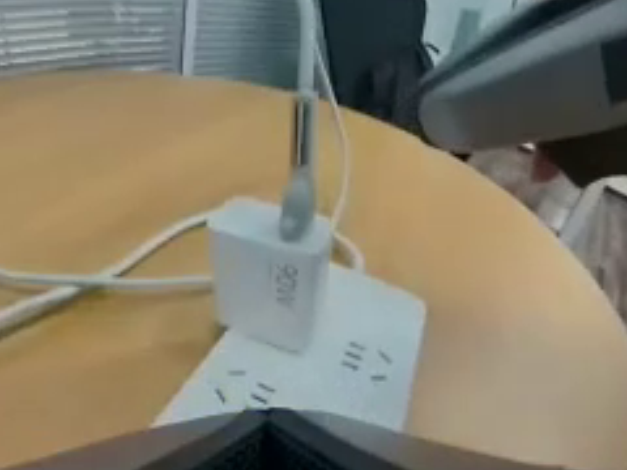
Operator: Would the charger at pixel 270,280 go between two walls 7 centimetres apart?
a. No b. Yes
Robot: b.
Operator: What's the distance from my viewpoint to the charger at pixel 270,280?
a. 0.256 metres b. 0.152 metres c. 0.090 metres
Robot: b.
